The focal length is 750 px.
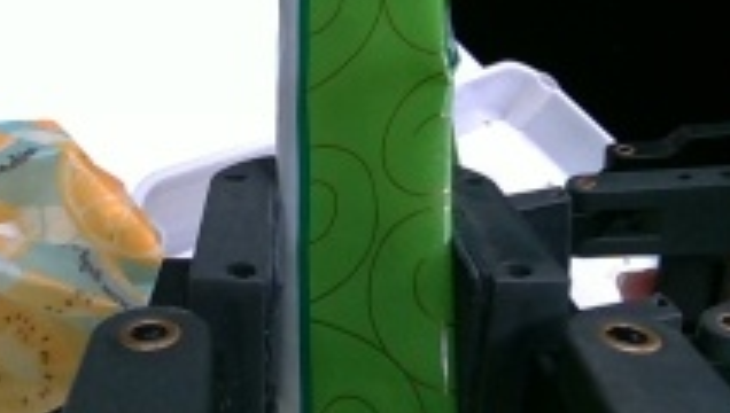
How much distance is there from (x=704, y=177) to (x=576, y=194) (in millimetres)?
33

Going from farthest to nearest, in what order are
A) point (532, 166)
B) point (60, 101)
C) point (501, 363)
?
1. point (532, 166)
2. point (60, 101)
3. point (501, 363)

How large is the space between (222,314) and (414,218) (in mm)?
25

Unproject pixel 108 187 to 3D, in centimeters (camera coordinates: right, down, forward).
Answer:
(-8.8, -0.6, 24.9)

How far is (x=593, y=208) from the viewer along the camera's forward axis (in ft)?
0.650

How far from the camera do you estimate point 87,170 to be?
248 mm

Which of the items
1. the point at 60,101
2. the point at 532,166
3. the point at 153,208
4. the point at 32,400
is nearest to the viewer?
the point at 32,400

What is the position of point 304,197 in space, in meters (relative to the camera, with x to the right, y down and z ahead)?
(-0.007, -0.001, 0.090)

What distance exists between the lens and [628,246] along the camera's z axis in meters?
0.203

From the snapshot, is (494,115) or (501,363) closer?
(501,363)

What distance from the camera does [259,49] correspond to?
43.5 cm

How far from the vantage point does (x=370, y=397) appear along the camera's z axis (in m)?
0.087

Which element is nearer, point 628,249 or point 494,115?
point 628,249

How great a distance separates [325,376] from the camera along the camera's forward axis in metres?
0.087

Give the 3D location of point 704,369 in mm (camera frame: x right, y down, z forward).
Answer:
(32, 15, 73)

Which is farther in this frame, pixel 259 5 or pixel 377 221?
pixel 259 5

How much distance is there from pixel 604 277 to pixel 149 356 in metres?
0.380

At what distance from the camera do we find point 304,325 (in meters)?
0.088

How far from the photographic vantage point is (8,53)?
1.100 ft

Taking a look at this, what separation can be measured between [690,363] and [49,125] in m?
0.276

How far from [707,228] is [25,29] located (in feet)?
1.012

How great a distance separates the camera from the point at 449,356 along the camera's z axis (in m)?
0.088

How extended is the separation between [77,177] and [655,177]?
0.178 metres
